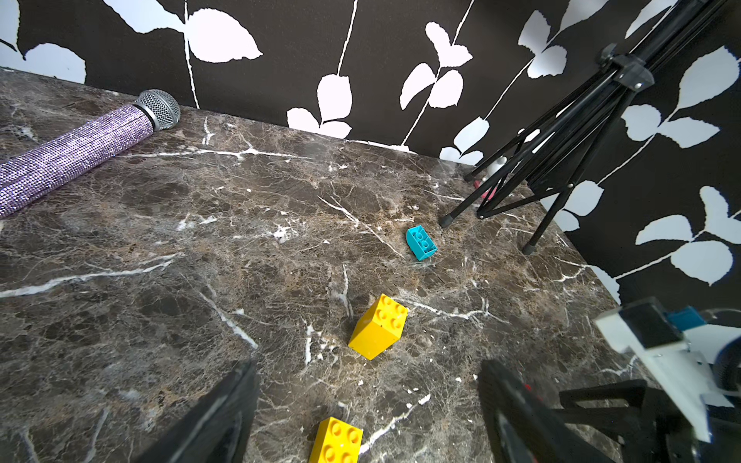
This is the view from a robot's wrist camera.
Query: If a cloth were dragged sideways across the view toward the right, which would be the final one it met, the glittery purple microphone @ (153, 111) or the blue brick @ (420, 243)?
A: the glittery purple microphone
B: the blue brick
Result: B: the blue brick
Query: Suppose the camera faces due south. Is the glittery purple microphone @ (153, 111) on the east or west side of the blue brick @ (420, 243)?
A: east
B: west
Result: A: east
